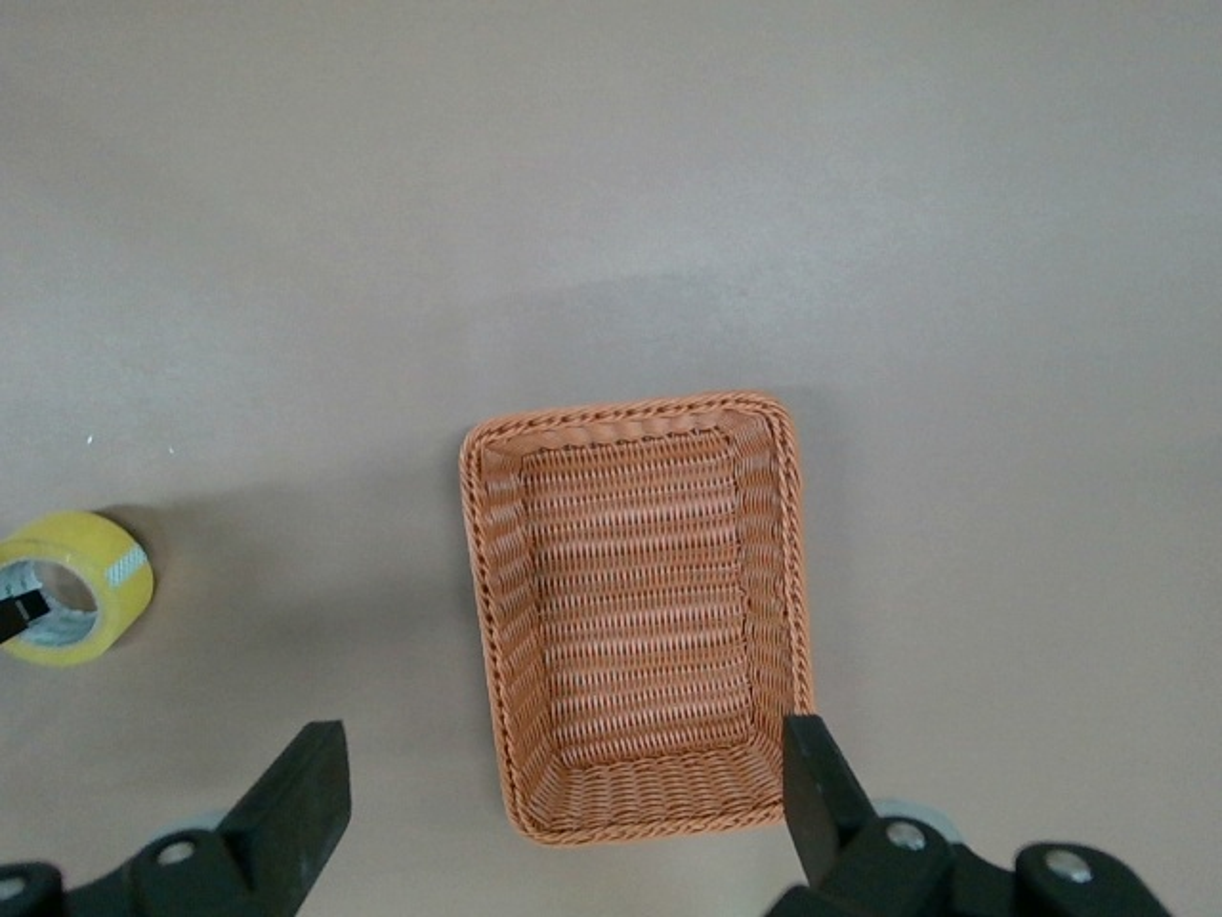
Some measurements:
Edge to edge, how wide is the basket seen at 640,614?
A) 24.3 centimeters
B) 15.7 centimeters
A

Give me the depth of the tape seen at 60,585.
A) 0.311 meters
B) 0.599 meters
B

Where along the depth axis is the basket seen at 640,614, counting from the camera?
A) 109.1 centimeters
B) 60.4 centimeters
B

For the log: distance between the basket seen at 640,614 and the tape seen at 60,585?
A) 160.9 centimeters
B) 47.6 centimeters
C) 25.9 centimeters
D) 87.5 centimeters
B

